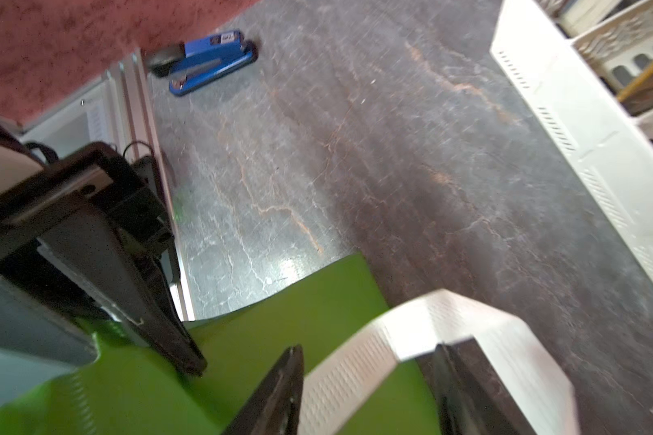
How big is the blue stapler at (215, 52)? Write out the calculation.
Physical size ≈ 14.2 cm
Edge pixels: (160, 77), (246, 39)
Size in the image = sqrt((246 - 160)^2 + (77 - 39)^2) = 94 px
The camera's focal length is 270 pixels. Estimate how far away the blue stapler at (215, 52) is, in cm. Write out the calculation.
Distance from the camera = focal length * physical size / size in the image = 270 * 14.2 / 94 = 40.8 cm
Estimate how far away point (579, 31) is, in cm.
30.5
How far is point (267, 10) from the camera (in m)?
0.442
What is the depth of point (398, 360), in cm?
14.7
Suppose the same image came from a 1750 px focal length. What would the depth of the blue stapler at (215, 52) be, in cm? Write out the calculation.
Distance from the camera = focal length * physical size / size in the image = 1750 * 14.2 / 94 = 264.4 cm
